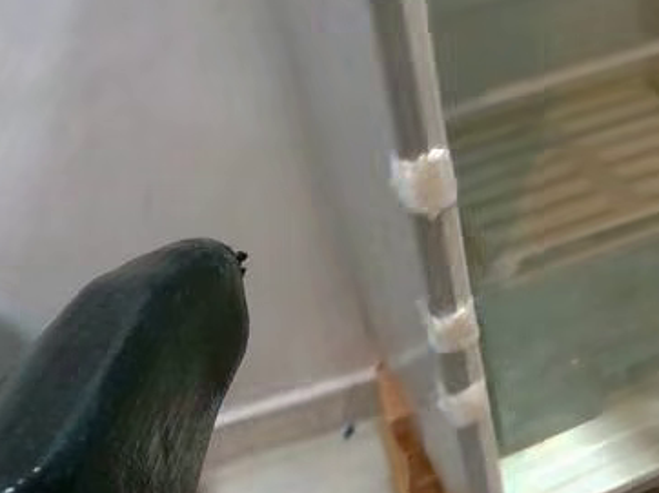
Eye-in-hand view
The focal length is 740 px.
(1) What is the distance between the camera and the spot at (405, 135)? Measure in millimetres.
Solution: 430 millimetres.
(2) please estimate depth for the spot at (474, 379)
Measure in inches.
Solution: 21.5 inches.
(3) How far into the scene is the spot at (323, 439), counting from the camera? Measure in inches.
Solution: 43.6 inches.
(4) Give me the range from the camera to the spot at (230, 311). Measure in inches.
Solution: 3.9 inches.
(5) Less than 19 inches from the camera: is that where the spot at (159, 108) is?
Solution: No.
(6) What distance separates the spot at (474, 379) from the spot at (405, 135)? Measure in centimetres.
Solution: 21.2 centimetres.
